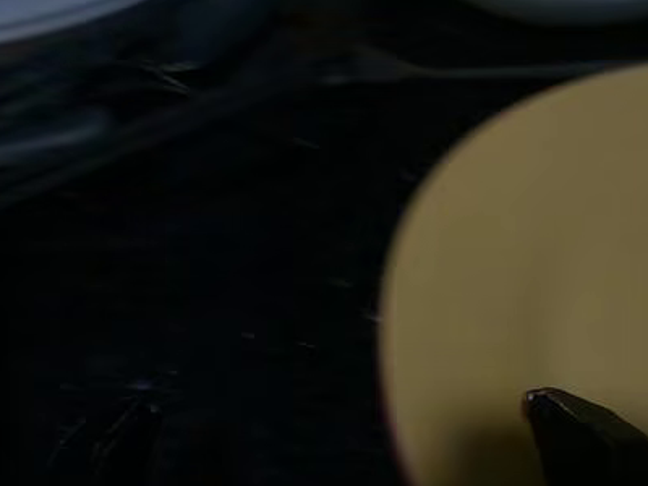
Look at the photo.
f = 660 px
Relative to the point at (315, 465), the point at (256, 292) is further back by 39 millimeters.
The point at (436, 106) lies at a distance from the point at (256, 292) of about 104 millimeters.
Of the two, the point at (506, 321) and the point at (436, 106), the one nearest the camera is the point at (506, 321).
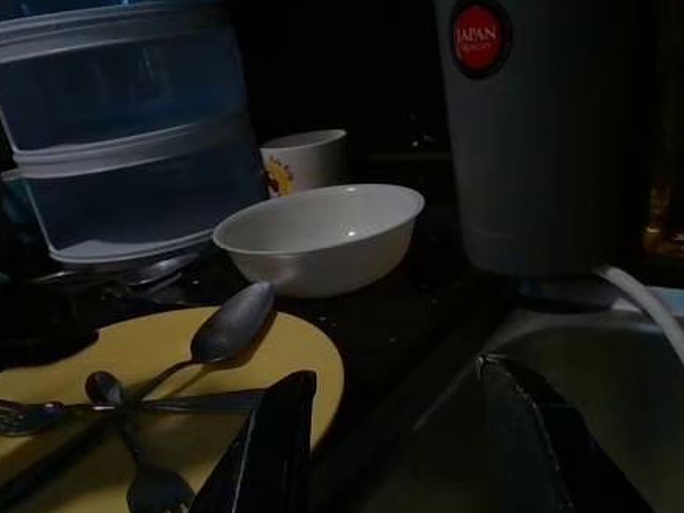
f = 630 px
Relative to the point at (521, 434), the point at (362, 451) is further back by 218 millimeters.
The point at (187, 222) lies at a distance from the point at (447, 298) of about 297 millimeters.
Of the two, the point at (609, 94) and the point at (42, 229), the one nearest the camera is the point at (609, 94).
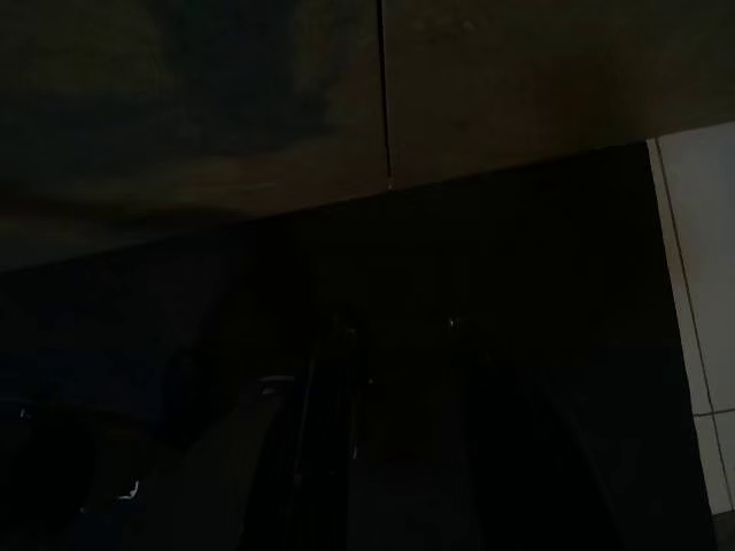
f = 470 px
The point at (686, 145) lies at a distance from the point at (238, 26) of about 690 millimeters.
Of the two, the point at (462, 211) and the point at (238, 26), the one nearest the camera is the point at (238, 26).
